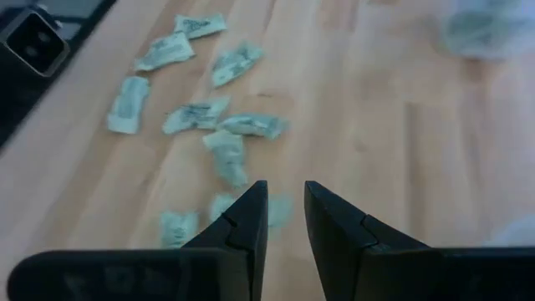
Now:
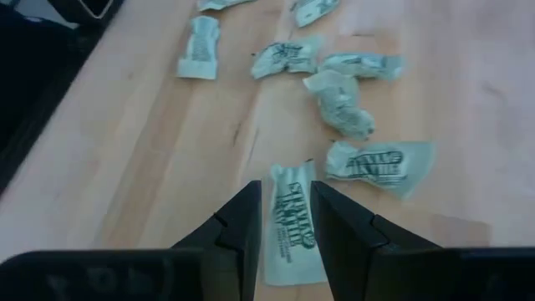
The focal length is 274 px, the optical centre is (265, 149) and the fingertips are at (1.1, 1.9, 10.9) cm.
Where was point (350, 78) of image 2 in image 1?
[239, 138]
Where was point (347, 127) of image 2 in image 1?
[230, 180]
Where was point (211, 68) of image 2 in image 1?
[132, 124]
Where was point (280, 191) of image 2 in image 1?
[166, 234]
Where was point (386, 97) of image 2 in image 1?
[273, 153]
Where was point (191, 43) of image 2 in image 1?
[117, 103]
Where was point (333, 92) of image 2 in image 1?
[224, 149]
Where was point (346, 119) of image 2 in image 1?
[230, 173]
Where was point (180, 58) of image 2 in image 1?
[109, 114]
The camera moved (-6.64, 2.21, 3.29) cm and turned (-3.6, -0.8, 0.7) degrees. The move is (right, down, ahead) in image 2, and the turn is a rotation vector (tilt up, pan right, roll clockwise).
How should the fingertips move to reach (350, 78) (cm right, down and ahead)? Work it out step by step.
In image 1: (239, 138)
Lens distortion: small
With the camera's turn undone = (239, 138) rotated by (3.6, 0.8, -0.7) degrees = (243, 121)
Parallax in x = 243 - 350 = -107 px
Pixels from centre = 243 - 265 = -22 px
Depth = (focal length · move right - pixels from centre · move ahead) / parallax = (274 · (-6.64) - (-22) · 3.29) / (-107) = (-1819.36 - (-72.38)) / (-107) = -1746.98 / (-107) = 16.3 cm
Right of the camera = (x - centre x) · depth / focal length = (350 - 265) · 16.3 / 274 = 5.1 cm
Down from the camera = (y - centre y) · depth / focal length = (78 - 149) · 16.3 / 274 = -4.2 cm
Offset = (right, down, depth) - fingertips = (5.1, -4.2, 16.3) - (1.1, 1.9, 10.9) = (4.0, -6.1, 5.4) cm
Would the fingertips close on that exact spot? no
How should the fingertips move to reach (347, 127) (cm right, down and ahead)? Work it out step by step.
In image 1: (230, 180)
Lens distortion: small
With the camera's turn undone = (230, 180) rotated by (3.6, 0.8, -0.7) degrees = (234, 163)
Parallax in x = 234 - 347 = -113 px
Pixels from centre = 234 - 265 = -31 px
Depth = (focal length · move right - pixels from centre · move ahead) / parallax = (274 · (-6.64) - (-31) · 3.29) / (-113) = (-1819.36 - (-101.99)) / (-113) = -1717.37 / (-113) = 15.2 cm
Right of the camera = (x - centre x) · depth / focal length = (347 - 265) · 15.2 / 274 = 4.5 cm
Down from the camera = (y - centre y) · depth / focal length = (127 - 149) · 15.2 / 274 = -1.2 cm
Offset = (right, down, depth) - fingertips = (4.5, -1.2, 15.2) - (1.1, 1.9, 10.9) = (3.4, -3.1, 4.3) cm
Would the fingertips close on that exact spot? no
